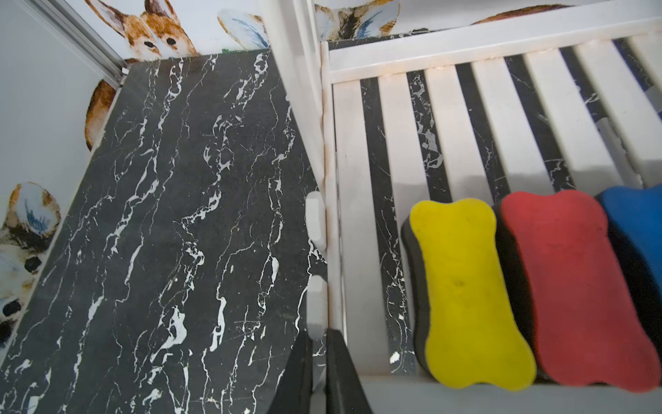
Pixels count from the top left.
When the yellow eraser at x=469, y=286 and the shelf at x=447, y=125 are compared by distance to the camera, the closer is the yellow eraser.
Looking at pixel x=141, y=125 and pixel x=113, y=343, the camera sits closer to pixel x=113, y=343.
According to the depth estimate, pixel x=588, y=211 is 10 centimeters from the camera.
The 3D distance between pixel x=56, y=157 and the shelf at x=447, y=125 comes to 61 centimeters.
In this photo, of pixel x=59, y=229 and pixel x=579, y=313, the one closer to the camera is pixel x=579, y=313.
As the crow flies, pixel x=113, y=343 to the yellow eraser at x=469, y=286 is 38 centimeters.
